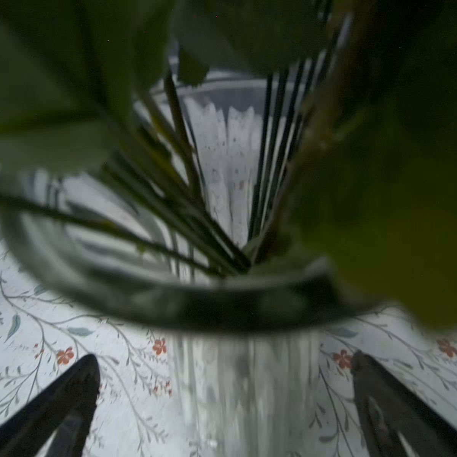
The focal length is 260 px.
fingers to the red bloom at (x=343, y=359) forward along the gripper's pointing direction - 85 millimeters
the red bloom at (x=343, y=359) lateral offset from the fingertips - Right by 103 millimeters
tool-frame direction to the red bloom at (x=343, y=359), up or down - Down
